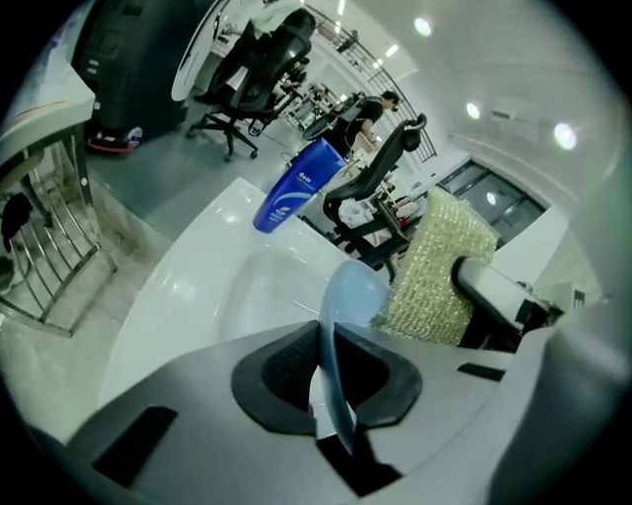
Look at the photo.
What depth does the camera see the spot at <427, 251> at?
About 100 millimetres

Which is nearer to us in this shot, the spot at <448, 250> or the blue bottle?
The spot at <448, 250>

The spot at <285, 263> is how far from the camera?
About 277 millimetres

